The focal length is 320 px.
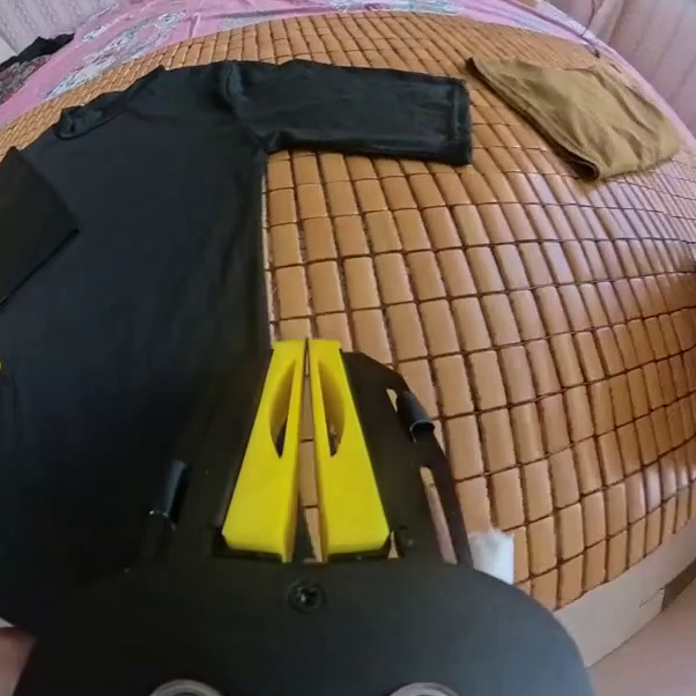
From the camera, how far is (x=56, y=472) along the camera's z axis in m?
0.193

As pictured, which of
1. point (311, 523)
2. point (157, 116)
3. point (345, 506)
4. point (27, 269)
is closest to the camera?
point (345, 506)

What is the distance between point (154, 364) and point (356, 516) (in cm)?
22.5

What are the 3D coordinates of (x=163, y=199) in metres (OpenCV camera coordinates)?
(-0.186, -0.154, 0.278)

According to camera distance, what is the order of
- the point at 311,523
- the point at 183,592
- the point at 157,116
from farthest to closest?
1. the point at 157,116
2. the point at 311,523
3. the point at 183,592

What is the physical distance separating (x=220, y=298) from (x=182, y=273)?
48 mm

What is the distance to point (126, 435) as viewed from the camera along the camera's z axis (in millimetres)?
208

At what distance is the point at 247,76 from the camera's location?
34.3 cm

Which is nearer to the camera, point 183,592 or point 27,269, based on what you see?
point 183,592

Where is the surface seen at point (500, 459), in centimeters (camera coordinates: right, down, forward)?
(11.1, 8.0, 21.6)

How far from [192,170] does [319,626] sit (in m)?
0.379

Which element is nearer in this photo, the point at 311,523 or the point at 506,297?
the point at 311,523

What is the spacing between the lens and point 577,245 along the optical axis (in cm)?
27.1

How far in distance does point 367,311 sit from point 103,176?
0.367 meters

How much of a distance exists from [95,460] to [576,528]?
387mm

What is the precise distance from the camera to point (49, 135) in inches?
12.72

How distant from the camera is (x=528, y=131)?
322 millimetres

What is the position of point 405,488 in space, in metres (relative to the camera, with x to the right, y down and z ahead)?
(0.013, 0.031, 0.069)

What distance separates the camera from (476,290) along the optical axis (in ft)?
0.829

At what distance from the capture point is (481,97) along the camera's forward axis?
0.341 metres

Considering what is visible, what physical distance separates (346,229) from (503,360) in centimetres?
16.5

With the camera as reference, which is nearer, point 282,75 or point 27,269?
point 27,269

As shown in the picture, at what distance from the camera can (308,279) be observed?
9.90 inches
